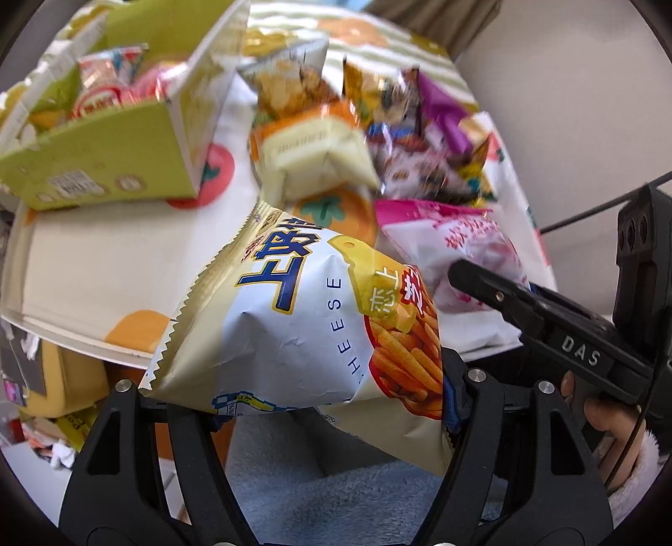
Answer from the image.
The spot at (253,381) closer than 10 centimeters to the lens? Yes.
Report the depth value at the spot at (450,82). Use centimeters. Approximately 74.9 centimeters.
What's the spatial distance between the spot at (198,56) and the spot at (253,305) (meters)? Approximately 0.183 meters.
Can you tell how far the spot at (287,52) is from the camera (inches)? Approximately 8.1 inches.
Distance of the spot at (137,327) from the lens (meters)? Approximately 0.167 meters.
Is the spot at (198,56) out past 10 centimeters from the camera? Yes.
